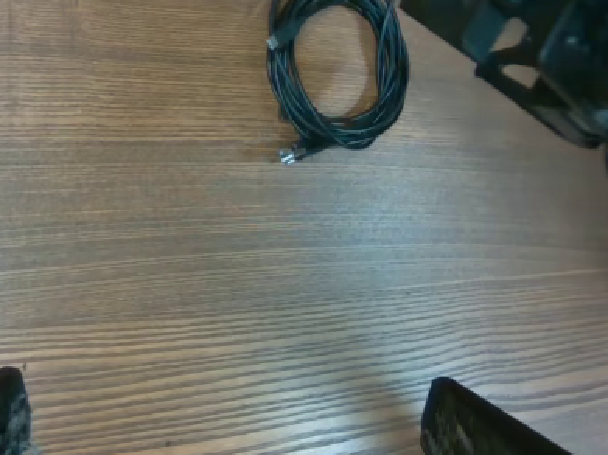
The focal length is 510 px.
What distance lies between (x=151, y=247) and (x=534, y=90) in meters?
0.242

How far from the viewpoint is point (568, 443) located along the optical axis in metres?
0.563

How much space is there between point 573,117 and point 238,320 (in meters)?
0.242

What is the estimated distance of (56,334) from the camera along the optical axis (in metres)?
0.310

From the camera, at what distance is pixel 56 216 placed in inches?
11.93

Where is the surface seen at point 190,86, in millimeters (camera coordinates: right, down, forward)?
(-78, -97, 336)

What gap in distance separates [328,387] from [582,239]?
306 mm

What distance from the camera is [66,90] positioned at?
298 mm

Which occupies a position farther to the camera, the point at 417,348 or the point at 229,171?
the point at 417,348

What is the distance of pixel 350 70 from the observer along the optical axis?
395 mm

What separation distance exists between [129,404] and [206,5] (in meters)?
0.281

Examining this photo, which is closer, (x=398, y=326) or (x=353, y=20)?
(x=353, y=20)

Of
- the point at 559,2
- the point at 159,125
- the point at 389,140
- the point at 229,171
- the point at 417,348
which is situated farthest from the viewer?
the point at 417,348

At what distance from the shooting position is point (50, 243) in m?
0.303

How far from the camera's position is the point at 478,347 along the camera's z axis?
1.601ft

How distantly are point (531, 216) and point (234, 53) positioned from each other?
1.051 ft

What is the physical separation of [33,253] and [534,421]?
0.493m

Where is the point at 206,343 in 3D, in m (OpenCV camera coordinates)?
(-0.072, 0.085, 0.360)

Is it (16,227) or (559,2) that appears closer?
(559,2)

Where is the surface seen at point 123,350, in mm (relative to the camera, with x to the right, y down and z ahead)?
(-124, 84, 332)

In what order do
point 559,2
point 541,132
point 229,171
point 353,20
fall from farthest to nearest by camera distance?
point 541,132
point 353,20
point 229,171
point 559,2

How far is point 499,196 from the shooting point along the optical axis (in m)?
0.482

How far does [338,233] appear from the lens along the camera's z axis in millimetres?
404
